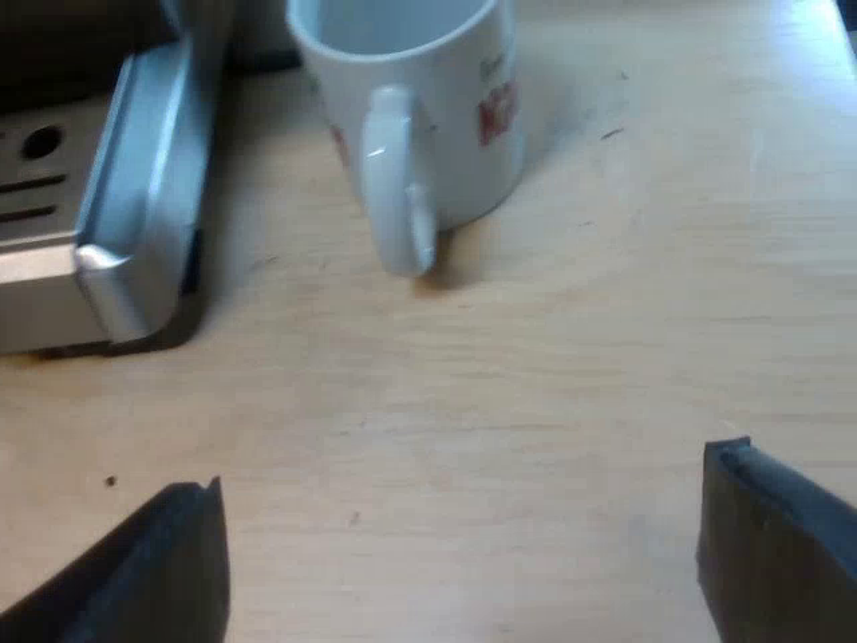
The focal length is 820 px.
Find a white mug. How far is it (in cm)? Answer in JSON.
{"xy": [415, 107], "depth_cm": 29.1}
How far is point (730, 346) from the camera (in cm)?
30.4
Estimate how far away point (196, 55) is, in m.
0.381
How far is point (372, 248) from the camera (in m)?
0.359
